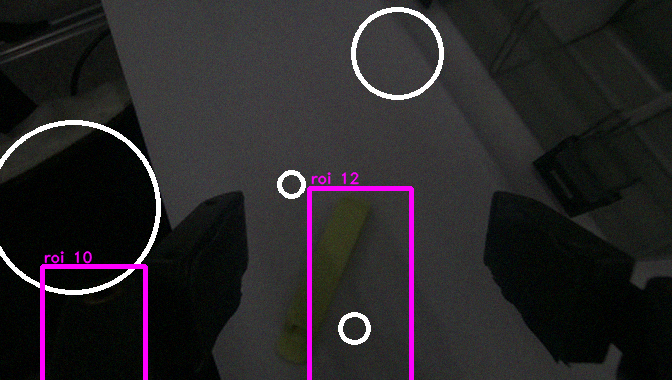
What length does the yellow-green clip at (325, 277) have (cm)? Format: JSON {"answer_cm": 7}
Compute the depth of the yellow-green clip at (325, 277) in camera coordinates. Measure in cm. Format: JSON {"answer_cm": 13}
